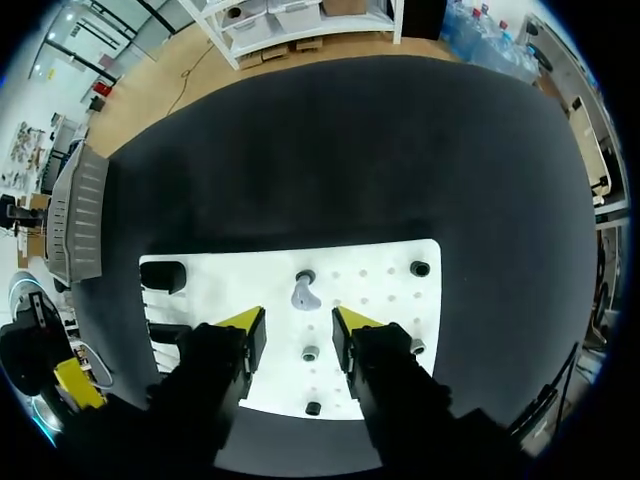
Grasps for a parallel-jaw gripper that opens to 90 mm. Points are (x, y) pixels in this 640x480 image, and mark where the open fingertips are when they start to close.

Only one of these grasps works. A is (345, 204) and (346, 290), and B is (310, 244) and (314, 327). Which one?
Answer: B

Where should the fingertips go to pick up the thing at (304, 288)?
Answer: [[283, 285], [339, 288]]

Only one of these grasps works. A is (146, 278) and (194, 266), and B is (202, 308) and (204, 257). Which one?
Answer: A

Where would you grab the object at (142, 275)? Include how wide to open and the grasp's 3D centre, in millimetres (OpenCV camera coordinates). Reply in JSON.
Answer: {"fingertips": [[166, 249], [169, 299]], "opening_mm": 49, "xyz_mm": [-135, 40, 170]}

